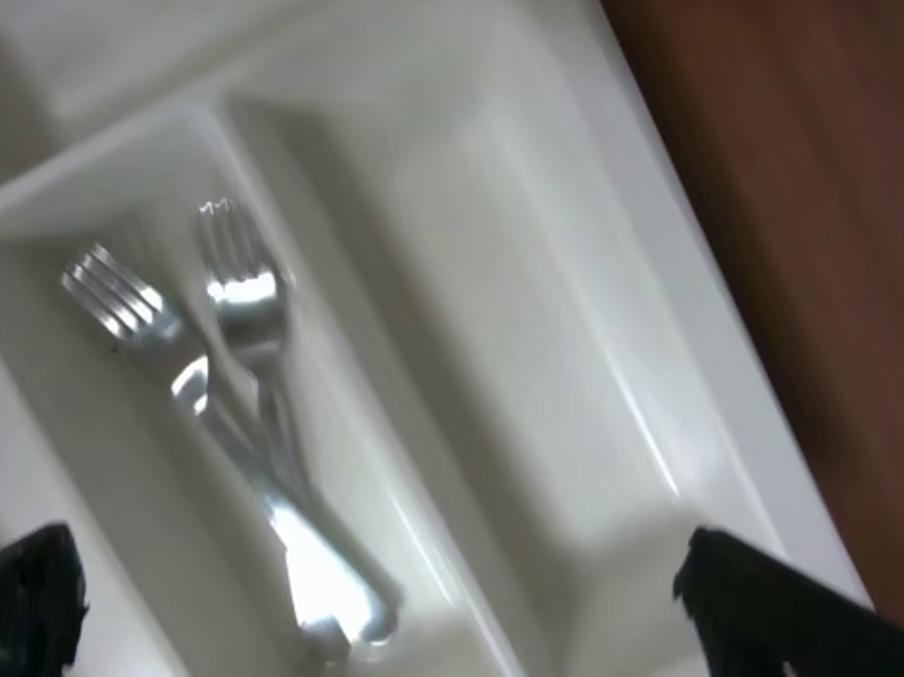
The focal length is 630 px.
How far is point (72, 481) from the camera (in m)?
0.211
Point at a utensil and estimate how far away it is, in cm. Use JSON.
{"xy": [247, 291], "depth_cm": 25.1}
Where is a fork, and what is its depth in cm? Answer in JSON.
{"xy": [337, 599], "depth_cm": 26.1}
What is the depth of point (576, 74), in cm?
19.9
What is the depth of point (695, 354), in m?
0.205
